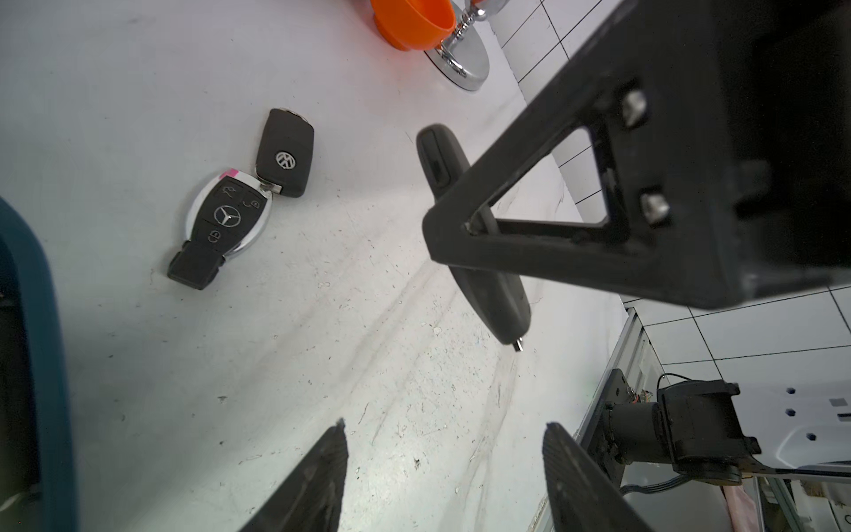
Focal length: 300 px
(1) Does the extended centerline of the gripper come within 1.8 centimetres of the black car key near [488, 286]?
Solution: No
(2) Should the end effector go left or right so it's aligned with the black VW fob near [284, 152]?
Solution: Left, no doubt.
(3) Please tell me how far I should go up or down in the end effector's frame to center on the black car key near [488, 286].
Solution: Move the gripper 3.4 centimetres up.
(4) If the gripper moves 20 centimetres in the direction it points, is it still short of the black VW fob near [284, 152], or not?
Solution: No
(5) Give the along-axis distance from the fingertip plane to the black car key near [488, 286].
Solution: About 3.0 centimetres, forward only.
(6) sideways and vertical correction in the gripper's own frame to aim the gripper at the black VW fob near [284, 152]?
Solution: It's 10.8 centimetres left and 6.1 centimetres up in the gripper's frame.
